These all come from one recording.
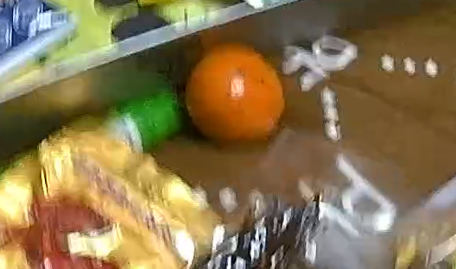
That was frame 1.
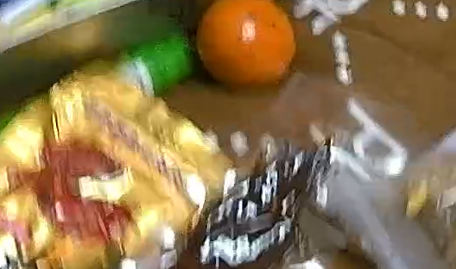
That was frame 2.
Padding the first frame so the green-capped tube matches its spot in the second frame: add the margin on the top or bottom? Bottom.
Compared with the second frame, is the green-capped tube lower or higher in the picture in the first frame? Lower.
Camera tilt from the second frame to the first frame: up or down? Up.
